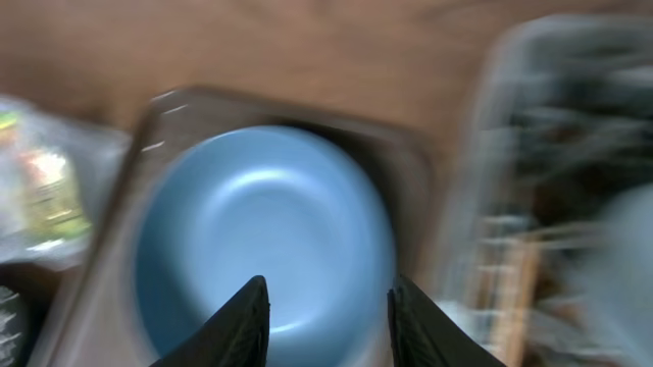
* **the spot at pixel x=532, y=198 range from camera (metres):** 0.239
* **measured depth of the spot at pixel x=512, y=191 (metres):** 0.243
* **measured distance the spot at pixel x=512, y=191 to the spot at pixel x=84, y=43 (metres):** 0.494
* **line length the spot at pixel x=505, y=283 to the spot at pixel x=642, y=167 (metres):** 0.123
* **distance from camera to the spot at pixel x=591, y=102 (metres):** 0.229
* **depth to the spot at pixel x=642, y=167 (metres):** 0.226
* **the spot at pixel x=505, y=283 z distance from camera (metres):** 0.228
